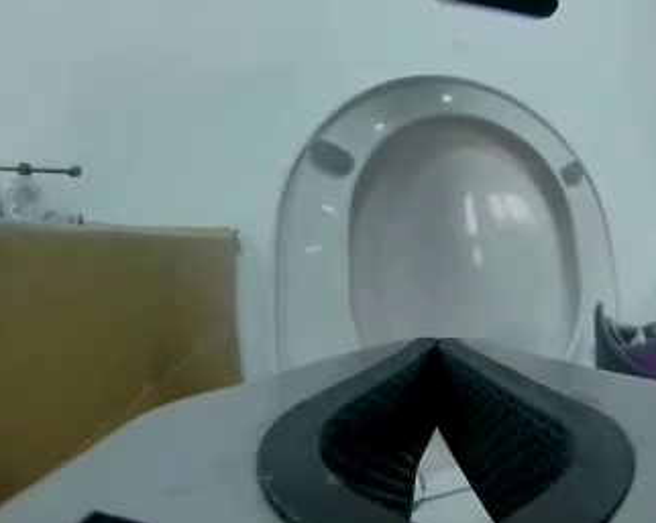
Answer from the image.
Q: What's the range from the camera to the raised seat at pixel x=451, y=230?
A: roughly 285 mm
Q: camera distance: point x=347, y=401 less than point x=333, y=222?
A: yes
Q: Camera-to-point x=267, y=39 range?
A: roughly 478 mm
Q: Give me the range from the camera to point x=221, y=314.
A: roughly 434 mm
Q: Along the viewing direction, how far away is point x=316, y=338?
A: roughly 264 mm
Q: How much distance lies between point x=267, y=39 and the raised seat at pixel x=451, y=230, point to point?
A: roughly 479 mm
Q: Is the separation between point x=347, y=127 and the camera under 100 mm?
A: no
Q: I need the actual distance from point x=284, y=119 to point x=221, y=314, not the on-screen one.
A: roughly 312 mm
